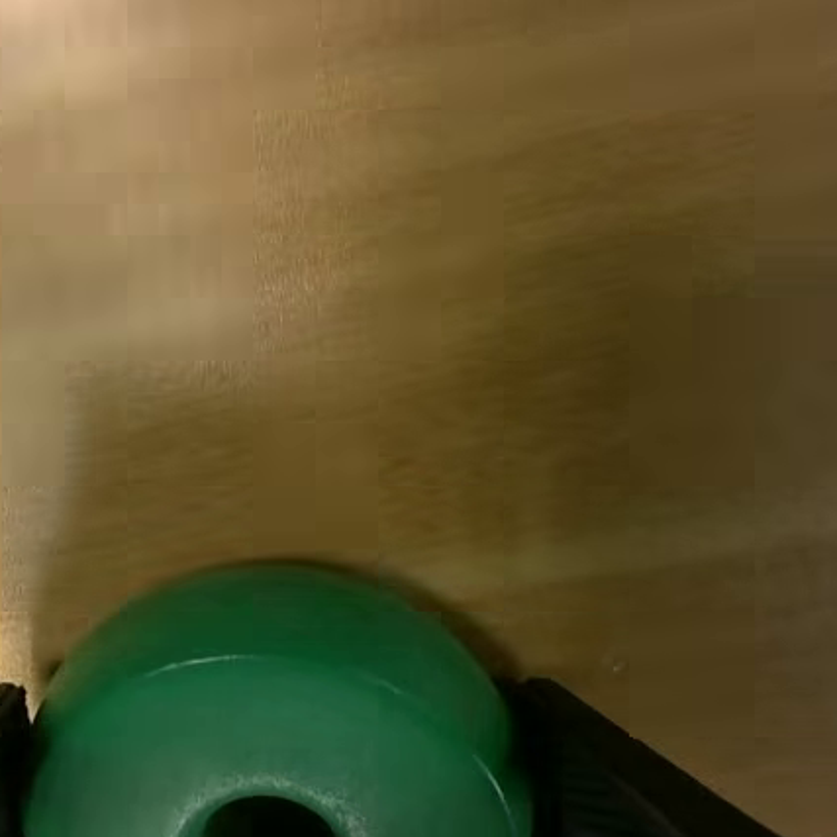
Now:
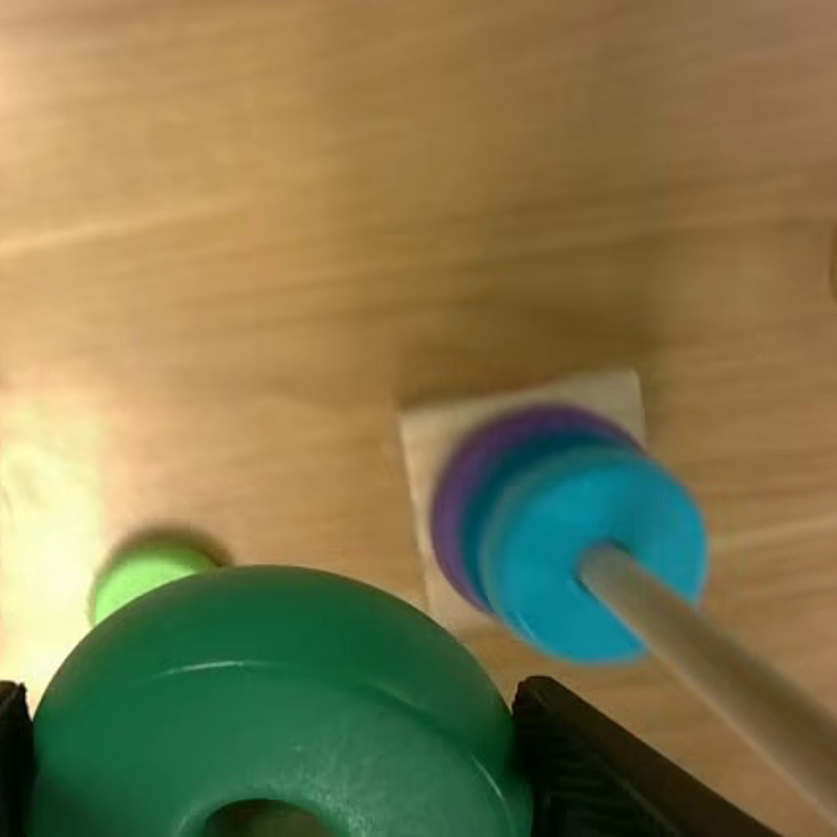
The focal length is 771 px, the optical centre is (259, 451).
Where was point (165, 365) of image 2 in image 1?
out of view
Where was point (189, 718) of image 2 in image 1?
moved
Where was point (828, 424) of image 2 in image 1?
out of view
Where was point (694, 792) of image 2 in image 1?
on the gripper
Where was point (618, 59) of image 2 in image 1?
out of view
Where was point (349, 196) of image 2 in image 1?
out of view
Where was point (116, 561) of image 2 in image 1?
out of view
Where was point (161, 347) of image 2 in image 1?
out of view
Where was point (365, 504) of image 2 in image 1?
out of view
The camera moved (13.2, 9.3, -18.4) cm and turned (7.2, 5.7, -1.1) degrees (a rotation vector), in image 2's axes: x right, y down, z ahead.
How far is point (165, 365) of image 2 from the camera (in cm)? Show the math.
Same point in image 1: out of view, so can't triangulate
Depth: about 28.0 cm
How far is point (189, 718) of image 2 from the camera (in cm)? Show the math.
Same point in image 1: it moved, so can't triangulate
Depth: about 7.6 cm
